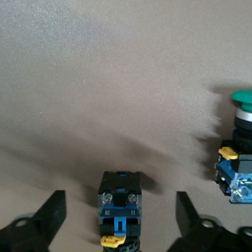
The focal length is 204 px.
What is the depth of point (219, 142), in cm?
16.3
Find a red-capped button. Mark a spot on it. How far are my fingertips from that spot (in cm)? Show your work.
Where the fingertips would meet: pixel (121, 205), depth ≈ 16.4 cm
Red-capped button: pixel (120, 210), depth ≈ 13.7 cm
Forward = object depth − fingertip depth = 13.7 − 16.4 = -2.7 cm
Right of the fingertips ≈ 0.1 cm
Down from the fingertips ≈ -0.7 cm
Total distance = √(forward² + right² + down²) = √((-2.7)² + 0.1² + (-0.7)²) = 2.8 cm
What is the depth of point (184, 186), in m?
0.172
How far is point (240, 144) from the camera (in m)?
0.140
